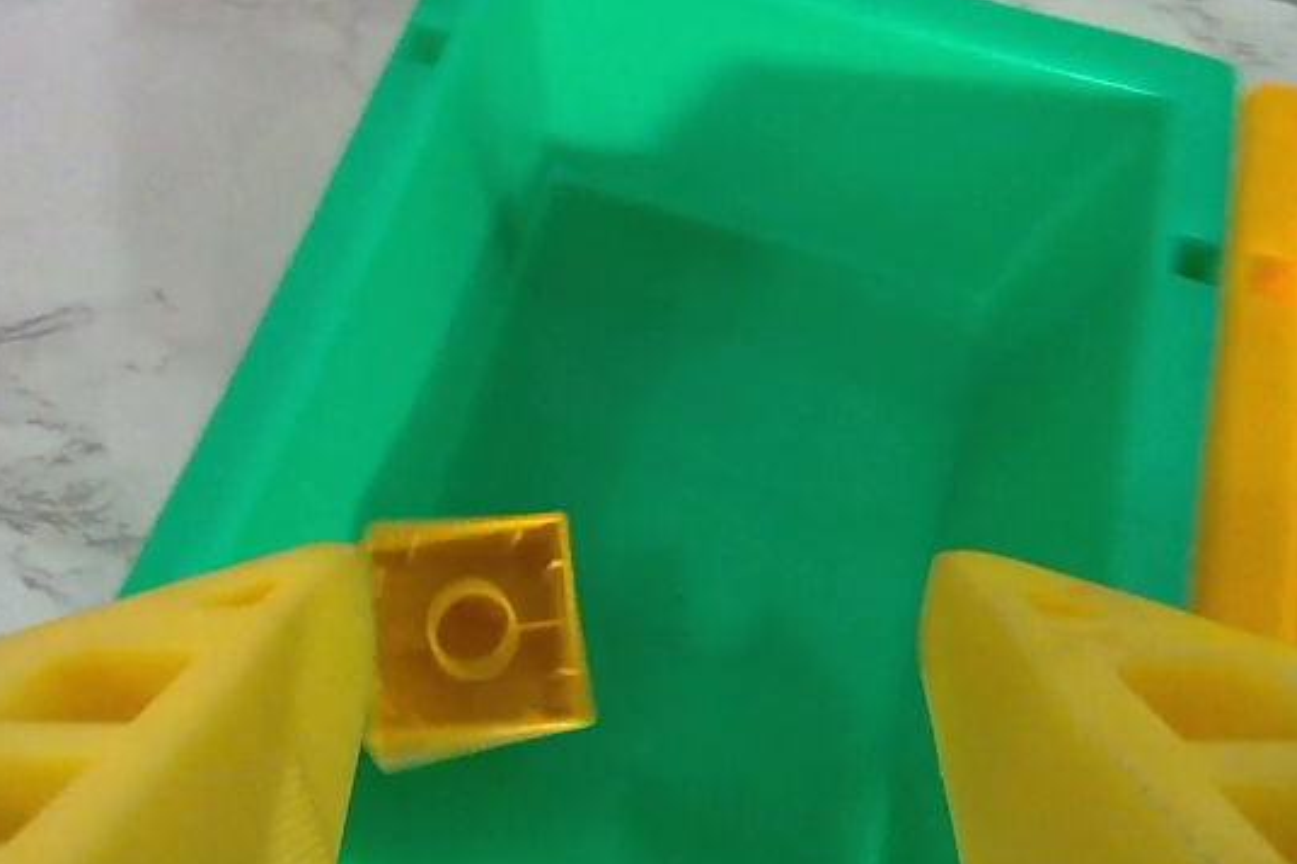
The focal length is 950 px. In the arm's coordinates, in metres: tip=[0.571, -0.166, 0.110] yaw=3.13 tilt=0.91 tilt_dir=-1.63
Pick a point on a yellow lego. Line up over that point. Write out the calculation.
Yellow lego: pixel (480, 647)
Where the gripper would land: (621, 641)
Offset right in the image ≈ -0.022 m
Offset up in the image ≈ -0.002 m
Image right, in the arm's axes = (cos(yaw), sin(yaw)) = (cos(3.13), sin(3.13)) = (-1.000, 0.012)
Image up, in the arm's axes = (-sin(yaw), cos(yaw)) = (-0.012, -1.000)
Move = offset right × image right + offset up × image up = -0.022 × (-1.000, 0.012) + (-0.002) × (-0.012, -1.000) = (0.022, 0.002) m
New position = tip + move = (0.571, -0.166) + (0.022, 0.002) = (0.593, -0.164) m
Length of the move = √(0.022² + 0.002²) = 0.022 m
Lined up already (within 0.02 m)? 0.022 ≥ 0.02, so no
